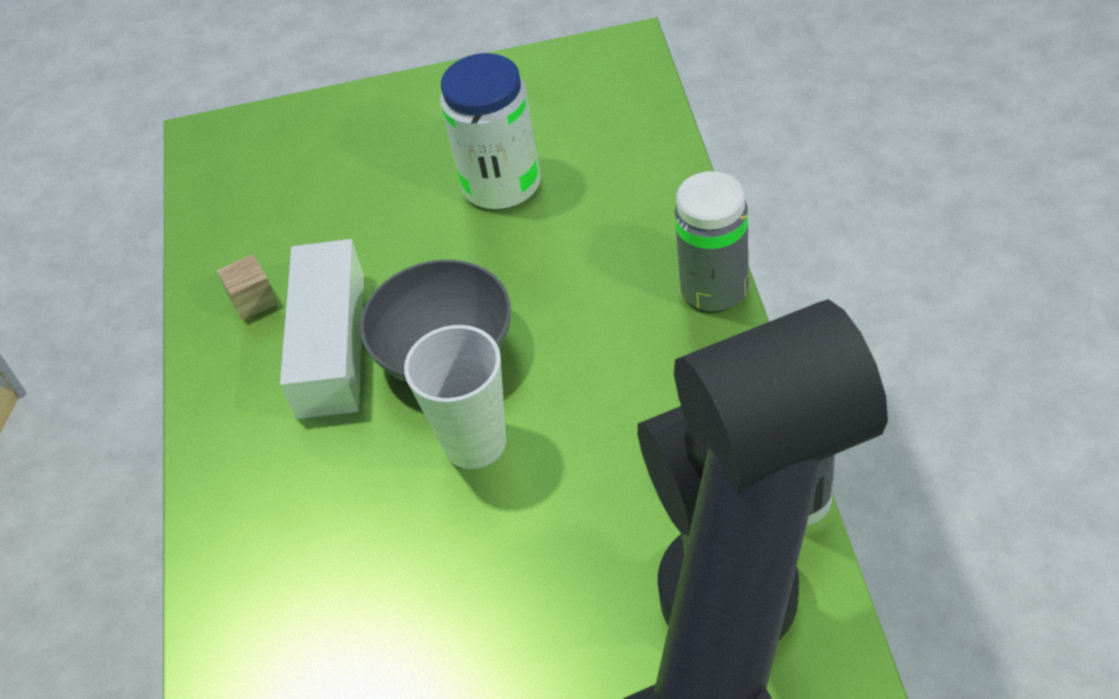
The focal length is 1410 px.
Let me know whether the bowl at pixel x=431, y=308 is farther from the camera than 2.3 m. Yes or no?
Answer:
no
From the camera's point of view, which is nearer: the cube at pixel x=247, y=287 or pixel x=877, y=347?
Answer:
the cube at pixel x=247, y=287
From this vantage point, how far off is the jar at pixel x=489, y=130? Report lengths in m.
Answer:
1.28 m
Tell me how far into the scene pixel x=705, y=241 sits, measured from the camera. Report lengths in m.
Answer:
1.18 m
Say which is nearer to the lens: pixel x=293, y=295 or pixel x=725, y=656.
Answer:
pixel x=725, y=656
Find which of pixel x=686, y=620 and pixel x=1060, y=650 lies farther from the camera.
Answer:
pixel x=1060, y=650
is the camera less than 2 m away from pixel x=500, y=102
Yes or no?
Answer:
yes
